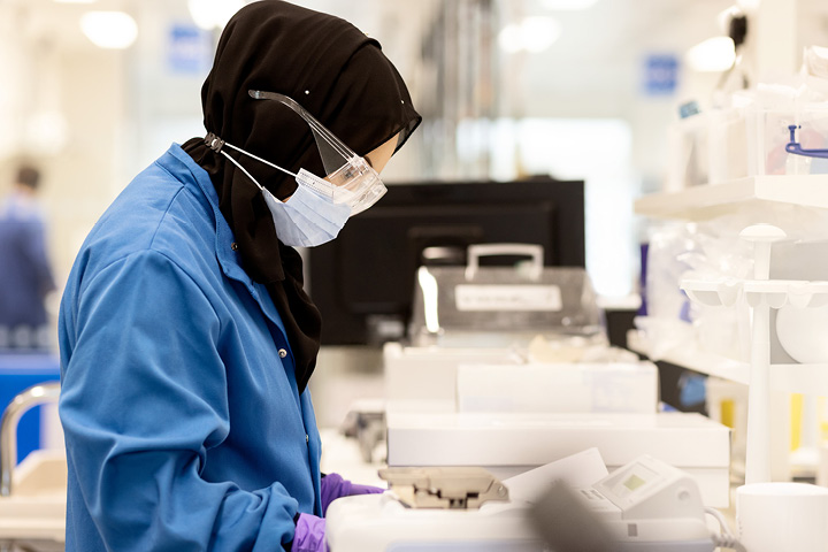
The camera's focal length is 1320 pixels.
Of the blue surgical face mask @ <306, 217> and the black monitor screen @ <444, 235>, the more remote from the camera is the black monitor screen.
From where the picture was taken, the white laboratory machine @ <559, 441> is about 4.5 feet away.
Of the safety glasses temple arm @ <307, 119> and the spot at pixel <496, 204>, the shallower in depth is the safety glasses temple arm @ <307, 119>.
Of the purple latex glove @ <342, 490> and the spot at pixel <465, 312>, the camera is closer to the purple latex glove @ <342, 490>.
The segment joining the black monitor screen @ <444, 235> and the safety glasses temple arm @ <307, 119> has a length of 2.8 feet.
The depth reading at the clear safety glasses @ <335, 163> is 4.4 feet.
